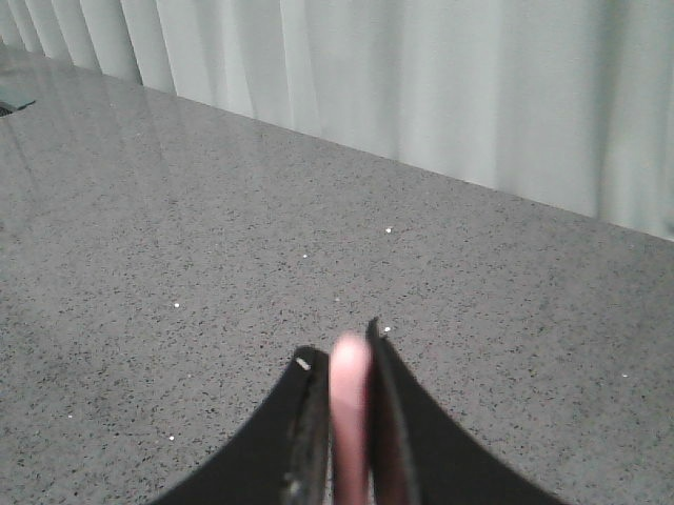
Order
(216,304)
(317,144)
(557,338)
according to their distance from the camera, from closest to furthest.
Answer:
(557,338) → (216,304) → (317,144)

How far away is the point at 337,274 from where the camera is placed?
1.613 feet

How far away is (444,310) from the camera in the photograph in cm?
44.5

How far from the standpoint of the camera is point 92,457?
34.8cm

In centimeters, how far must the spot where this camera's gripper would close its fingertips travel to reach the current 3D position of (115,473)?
28.9

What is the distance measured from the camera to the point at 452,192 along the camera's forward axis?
1.986 ft

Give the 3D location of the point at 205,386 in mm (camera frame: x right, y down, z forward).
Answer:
(-96, 110, 391)

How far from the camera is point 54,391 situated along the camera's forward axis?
39.5 centimetres

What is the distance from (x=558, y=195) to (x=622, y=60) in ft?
0.485

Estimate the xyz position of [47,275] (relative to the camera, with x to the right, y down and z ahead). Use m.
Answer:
(-0.280, 0.034, 0.513)

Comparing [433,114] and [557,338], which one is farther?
[433,114]

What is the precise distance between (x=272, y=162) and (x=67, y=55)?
0.682 meters

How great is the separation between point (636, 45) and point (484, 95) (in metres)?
0.147

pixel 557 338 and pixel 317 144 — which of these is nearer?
pixel 557 338

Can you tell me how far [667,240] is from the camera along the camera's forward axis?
1.673 ft

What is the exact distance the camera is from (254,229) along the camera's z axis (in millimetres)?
560

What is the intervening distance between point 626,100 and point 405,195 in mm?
235

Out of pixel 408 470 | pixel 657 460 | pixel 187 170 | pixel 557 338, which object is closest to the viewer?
pixel 408 470

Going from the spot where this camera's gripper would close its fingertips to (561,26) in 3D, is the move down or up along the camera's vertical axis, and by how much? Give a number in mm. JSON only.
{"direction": "up", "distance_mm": 228}

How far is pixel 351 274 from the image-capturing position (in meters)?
0.491

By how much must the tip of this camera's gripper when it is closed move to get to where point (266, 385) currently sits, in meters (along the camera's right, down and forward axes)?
(-0.053, 0.077, 0.272)

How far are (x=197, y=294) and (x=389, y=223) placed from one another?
0.213 meters

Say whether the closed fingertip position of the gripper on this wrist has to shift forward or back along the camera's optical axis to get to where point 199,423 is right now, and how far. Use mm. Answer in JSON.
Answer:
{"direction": "forward", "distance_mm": 248}

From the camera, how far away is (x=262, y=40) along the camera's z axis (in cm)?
73.1

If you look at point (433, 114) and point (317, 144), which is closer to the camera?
point (433, 114)

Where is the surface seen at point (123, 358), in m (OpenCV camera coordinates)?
(-0.168, 0.094, 0.419)

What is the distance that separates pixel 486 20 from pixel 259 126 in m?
0.378
